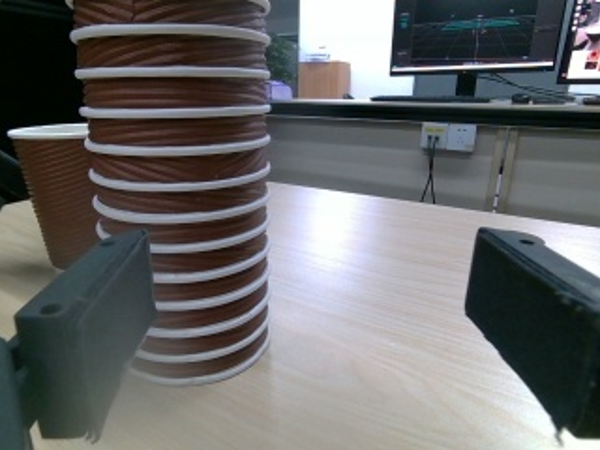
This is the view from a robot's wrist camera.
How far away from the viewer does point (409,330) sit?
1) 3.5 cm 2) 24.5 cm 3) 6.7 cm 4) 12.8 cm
2) 24.5 cm

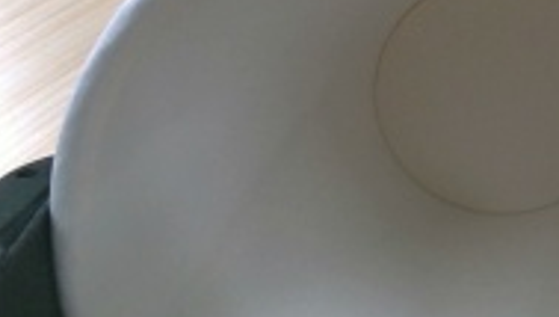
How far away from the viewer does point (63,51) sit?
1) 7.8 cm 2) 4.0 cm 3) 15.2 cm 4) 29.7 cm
4) 29.7 cm

